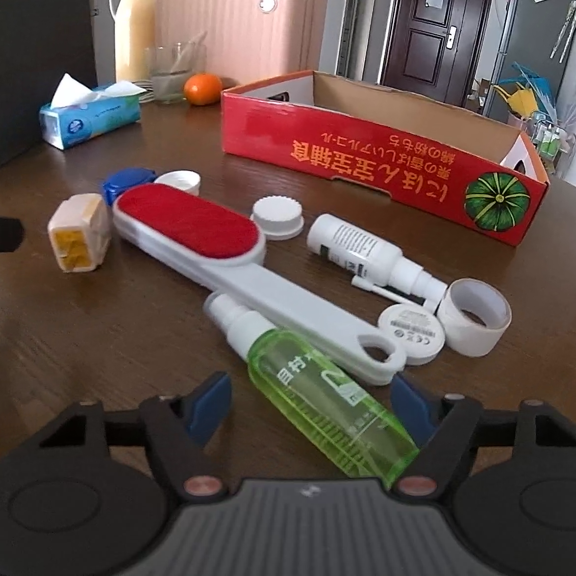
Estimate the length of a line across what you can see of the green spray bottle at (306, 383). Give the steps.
True size ≈ 2.9 cm
Opposite edges: (281, 411), (329, 359)
Apparent size = √((329 − 281)² + (411 − 359)²) = 71 px
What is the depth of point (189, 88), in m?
0.509
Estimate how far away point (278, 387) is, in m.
0.140
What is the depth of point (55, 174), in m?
0.336
